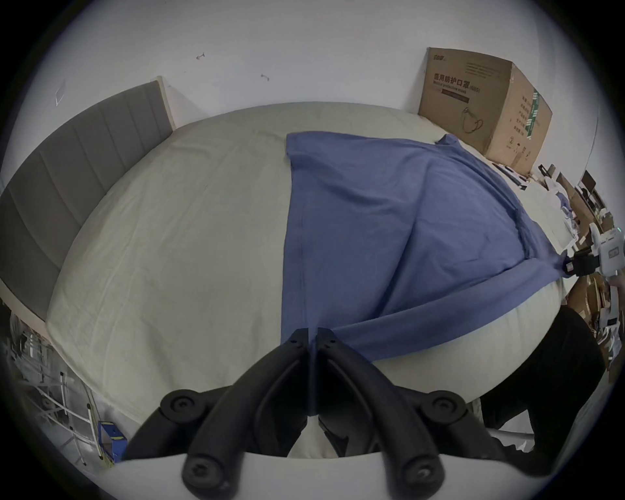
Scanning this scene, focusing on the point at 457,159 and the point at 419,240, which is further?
the point at 457,159

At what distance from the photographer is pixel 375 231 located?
0.651 ft

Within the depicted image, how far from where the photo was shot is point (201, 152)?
37.5 cm

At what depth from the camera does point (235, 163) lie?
0.313 metres

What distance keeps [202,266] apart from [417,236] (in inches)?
9.55

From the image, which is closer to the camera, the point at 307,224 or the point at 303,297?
the point at 303,297

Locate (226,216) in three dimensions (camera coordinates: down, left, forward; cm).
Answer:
(-4.5, 11.4, 22.3)

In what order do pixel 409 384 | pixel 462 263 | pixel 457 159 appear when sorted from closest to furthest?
pixel 409 384
pixel 462 263
pixel 457 159

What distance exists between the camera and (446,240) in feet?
0.626

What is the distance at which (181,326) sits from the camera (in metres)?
0.137

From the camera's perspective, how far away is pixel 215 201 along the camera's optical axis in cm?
24.3

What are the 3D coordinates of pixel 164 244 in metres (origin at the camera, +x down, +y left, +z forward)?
(-0.009, 0.200, 0.197)

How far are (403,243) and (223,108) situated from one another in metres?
1.141

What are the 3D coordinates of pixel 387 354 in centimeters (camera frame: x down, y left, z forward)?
(7.8, -5.6, 11.8)

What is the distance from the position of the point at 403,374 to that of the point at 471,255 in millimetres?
171

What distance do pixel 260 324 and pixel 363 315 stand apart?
8.6cm

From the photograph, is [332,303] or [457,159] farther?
[457,159]

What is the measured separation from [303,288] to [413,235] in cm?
13.8

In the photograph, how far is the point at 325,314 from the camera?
0.144m

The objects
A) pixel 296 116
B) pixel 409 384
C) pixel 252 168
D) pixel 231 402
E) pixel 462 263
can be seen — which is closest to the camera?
pixel 231 402

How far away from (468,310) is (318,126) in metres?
0.539

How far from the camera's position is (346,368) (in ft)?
0.215

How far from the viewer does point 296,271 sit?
0.174 m
